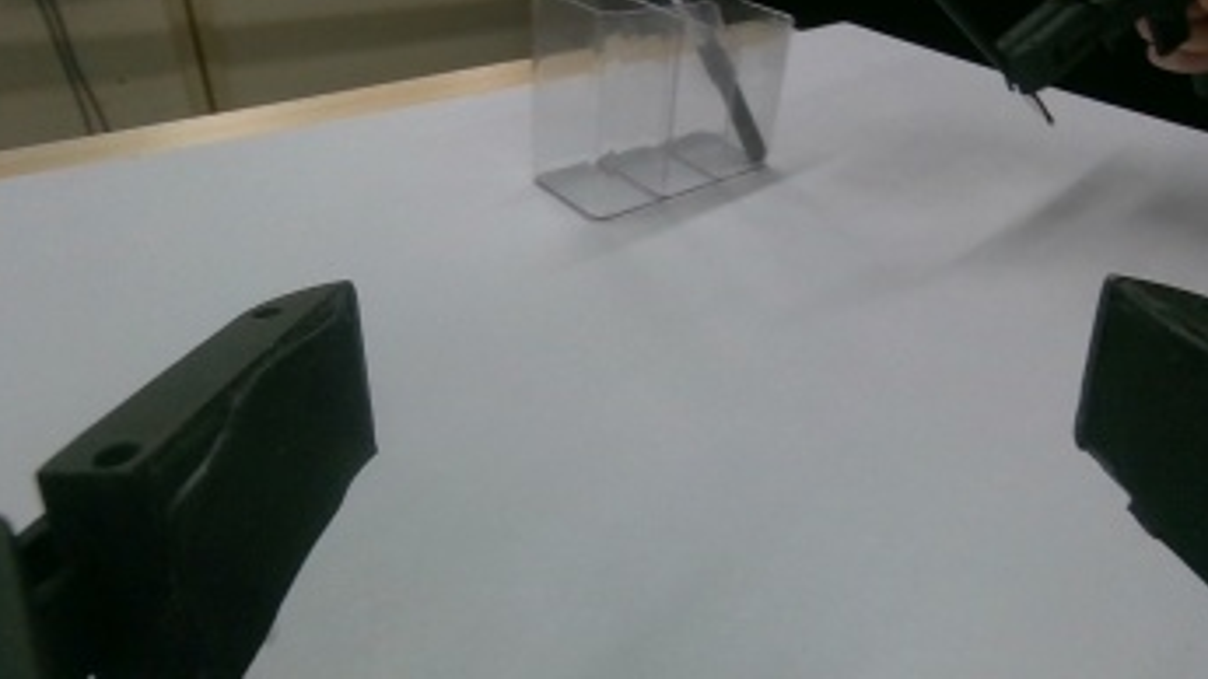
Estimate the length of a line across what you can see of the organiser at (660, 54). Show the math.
Actual size ~ 13.1 cm
Opposite edges: (533, 92), (779, 92)
Size in the image = 779 - 533 = 246 px
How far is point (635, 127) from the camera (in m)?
0.350
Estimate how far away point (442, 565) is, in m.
0.202
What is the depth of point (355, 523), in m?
0.210
